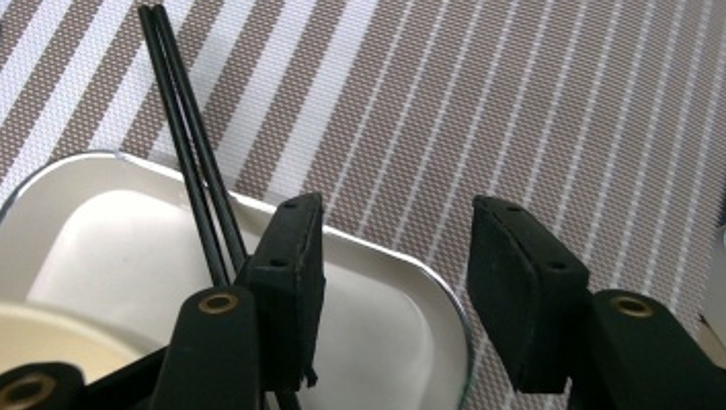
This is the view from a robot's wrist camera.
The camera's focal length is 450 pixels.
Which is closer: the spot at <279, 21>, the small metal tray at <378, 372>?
In the depth comparison of the spot at <279, 21> and the small metal tray at <378, 372>, the closer one is the small metal tray at <378, 372>.
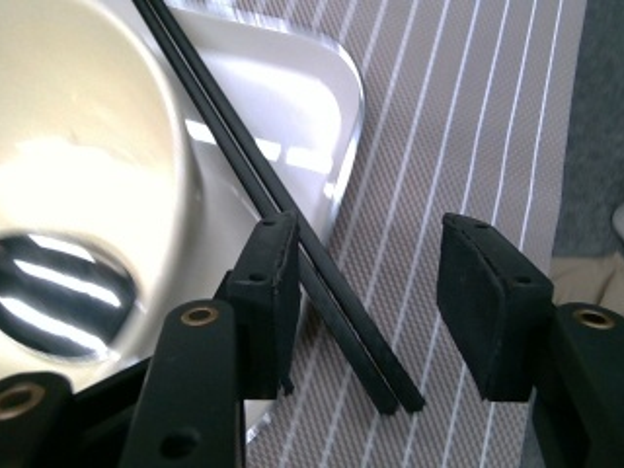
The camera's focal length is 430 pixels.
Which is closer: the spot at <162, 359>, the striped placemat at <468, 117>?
In the depth comparison of the spot at <162, 359> and the striped placemat at <468, 117>, the closer one is the spot at <162, 359>.
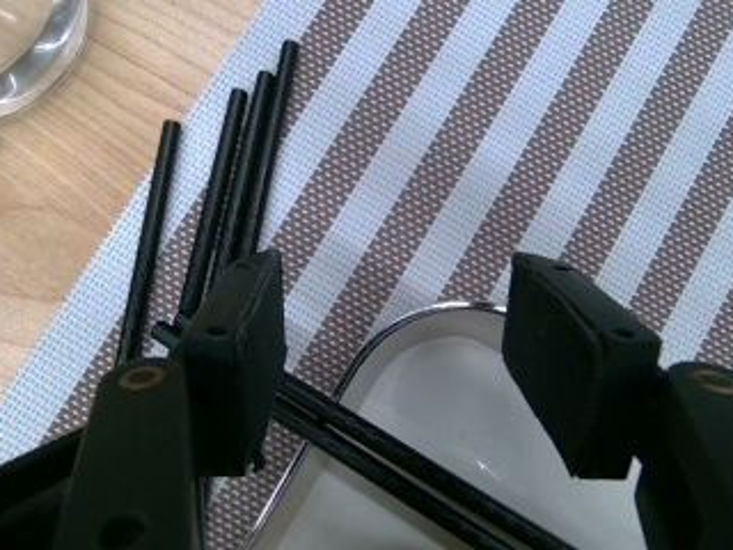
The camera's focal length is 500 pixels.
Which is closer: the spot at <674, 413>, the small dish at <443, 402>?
In the depth comparison of the spot at <674, 413> and the small dish at <443, 402>, the closer one is the spot at <674, 413>.
